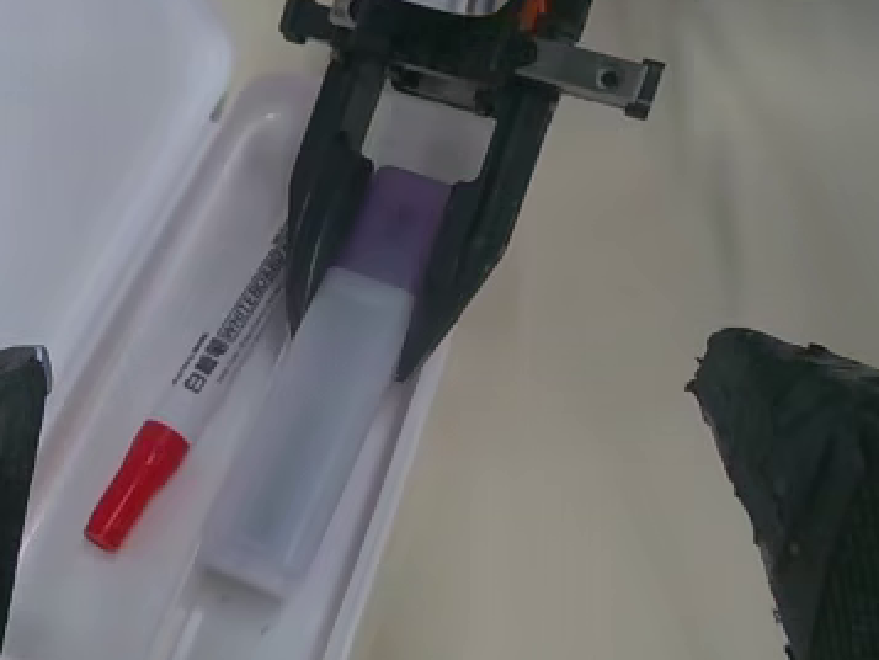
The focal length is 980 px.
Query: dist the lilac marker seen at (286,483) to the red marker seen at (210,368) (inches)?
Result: 1.6
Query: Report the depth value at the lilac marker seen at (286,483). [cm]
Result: 22.6
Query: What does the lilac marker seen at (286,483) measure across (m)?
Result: 0.027
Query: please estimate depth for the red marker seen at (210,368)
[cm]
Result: 25.3
